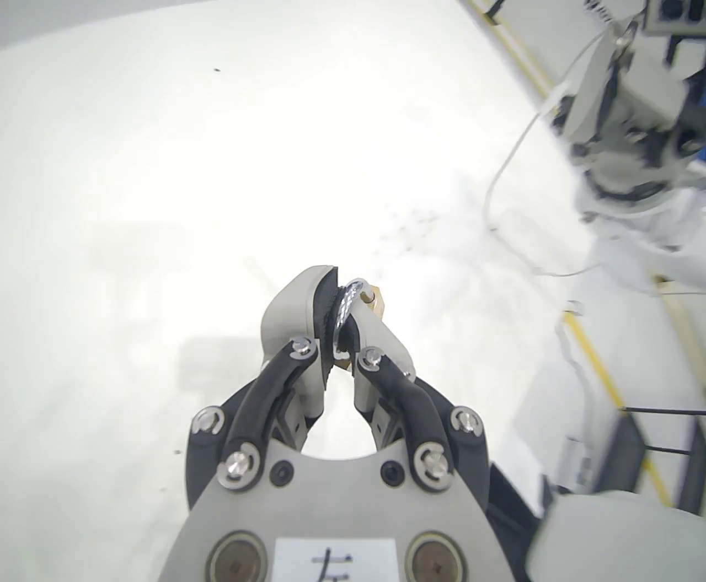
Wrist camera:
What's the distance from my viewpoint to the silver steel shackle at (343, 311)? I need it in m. 0.117m from the camera.
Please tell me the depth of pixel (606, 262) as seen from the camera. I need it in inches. Close to 73.0in.
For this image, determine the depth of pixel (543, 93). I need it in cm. About 201.2cm from the camera.
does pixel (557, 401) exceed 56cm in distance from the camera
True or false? True
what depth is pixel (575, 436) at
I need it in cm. About 141.8cm from the camera.
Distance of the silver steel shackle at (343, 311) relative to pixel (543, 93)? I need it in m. approx 2.990m
